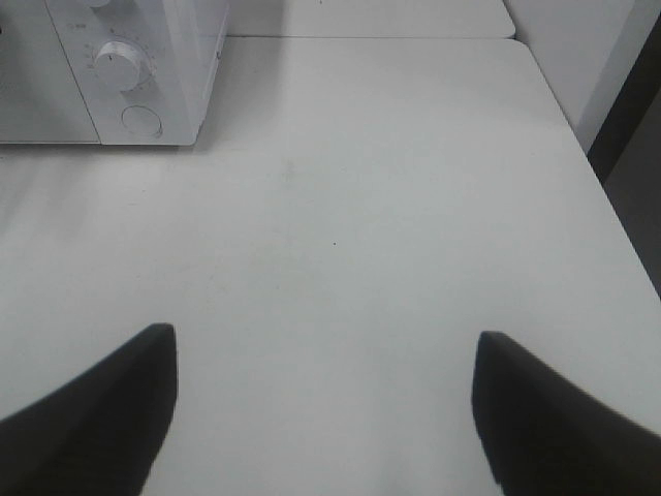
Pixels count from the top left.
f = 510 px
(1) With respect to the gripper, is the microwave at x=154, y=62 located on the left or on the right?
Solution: Going by the photo, left.
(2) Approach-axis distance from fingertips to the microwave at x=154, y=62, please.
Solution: That'd be 14.3 inches.
